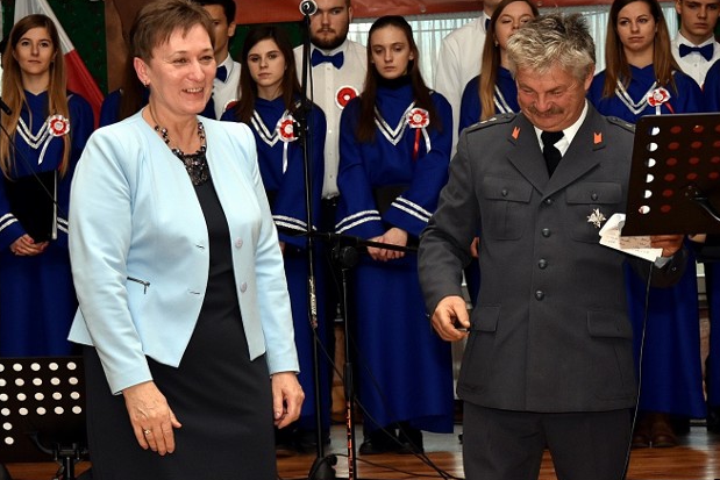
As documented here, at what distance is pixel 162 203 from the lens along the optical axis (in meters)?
2.97

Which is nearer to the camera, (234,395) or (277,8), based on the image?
(234,395)

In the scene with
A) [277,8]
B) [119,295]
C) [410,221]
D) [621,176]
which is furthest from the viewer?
[277,8]

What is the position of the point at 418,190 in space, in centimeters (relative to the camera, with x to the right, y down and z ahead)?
(26, -22, 561)

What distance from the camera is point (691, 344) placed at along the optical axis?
225 inches

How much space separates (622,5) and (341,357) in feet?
7.59

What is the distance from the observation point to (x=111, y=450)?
9.75ft

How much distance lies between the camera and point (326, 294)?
586 centimetres

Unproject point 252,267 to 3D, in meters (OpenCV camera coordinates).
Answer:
(-0.26, 0.07, 3.12)

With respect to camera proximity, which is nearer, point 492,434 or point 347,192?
point 492,434

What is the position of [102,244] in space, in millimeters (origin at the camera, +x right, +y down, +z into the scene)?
(-591, 11, 2907)

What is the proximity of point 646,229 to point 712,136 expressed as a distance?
0.87 ft

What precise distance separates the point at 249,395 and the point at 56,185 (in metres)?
3.02

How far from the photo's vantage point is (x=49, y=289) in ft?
19.2

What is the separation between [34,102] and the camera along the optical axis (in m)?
5.80

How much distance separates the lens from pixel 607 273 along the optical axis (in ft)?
11.1

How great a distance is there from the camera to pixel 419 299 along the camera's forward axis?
5733 mm

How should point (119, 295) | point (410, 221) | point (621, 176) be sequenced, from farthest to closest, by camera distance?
point (410, 221), point (621, 176), point (119, 295)

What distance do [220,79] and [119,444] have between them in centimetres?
360

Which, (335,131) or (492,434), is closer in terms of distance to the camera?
(492,434)

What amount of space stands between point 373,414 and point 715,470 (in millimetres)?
1487

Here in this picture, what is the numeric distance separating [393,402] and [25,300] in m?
1.77

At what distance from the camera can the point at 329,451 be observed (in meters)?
5.85
